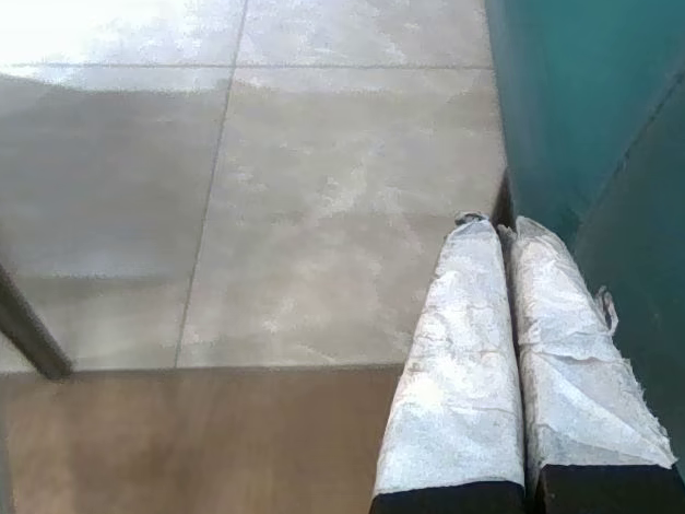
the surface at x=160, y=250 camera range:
1002 mm
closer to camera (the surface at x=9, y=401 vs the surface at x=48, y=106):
the surface at x=9, y=401
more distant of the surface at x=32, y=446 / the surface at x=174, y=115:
the surface at x=174, y=115
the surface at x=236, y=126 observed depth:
1157 mm
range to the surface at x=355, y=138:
1130 mm
